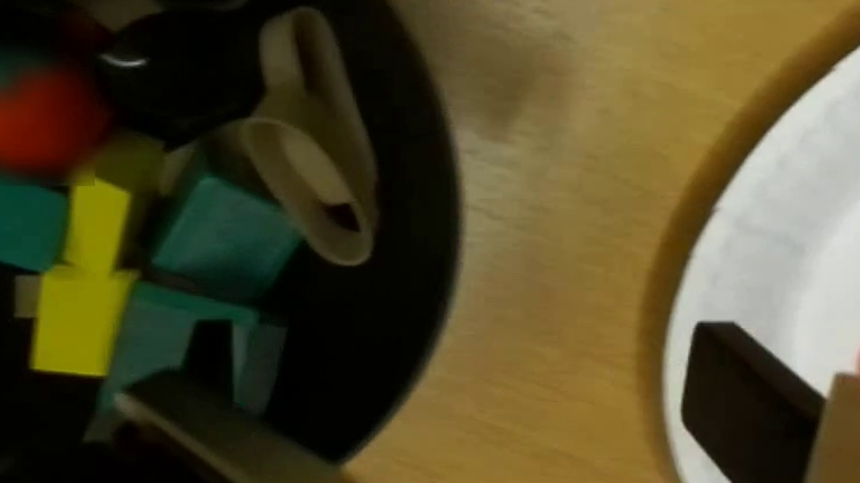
Input: Width across the yellow-green block seen at x=81, y=299, please.
Output: About 0.024 m across.
Input: depth of the yellow-green block seen at x=81, y=299
Output: Looks like 0.240 m.
